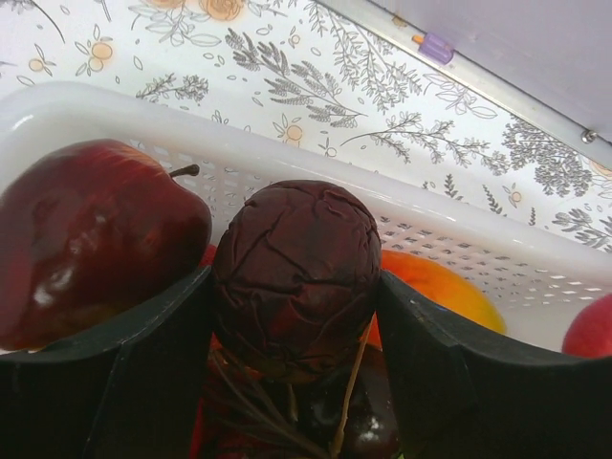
the dark red apple at pixel (91, 239) depth: 117 mm
the wrinkled dark purple fruit at pixel (295, 273) range from camera: 117 mm
the basket wall at pixel (287, 158) ↔ the spot at pixel (140, 160) distance: 56 mm
distance the wrinkled dark purple fruit at pixel (295, 273) to the dark red apple at pixel (91, 239): 65 mm
the basket wall at pixel (287, 158) z distance from camera: 154 mm
distant one of the spot at pixel (140, 160), the spot at pixel (171, 402): The spot at pixel (140, 160)
the spot at pixel (574, 289) depth: 190 mm
the spot at pixel (309, 388) vs the spot at pixel (599, 216) closest: The spot at pixel (309, 388)
